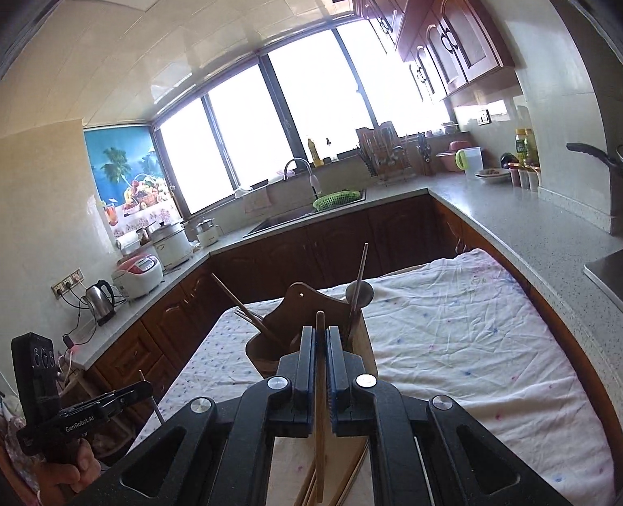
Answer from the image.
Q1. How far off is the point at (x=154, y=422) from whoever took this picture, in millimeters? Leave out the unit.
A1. 353

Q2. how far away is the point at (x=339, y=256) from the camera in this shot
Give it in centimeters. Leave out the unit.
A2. 141.5

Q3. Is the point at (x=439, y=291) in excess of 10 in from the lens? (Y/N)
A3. Y

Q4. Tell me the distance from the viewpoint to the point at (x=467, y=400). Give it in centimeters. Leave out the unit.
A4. 23.1

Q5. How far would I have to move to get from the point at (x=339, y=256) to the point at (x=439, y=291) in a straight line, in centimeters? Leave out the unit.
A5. 95.7

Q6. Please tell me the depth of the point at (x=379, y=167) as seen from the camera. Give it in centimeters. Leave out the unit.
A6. 150.3

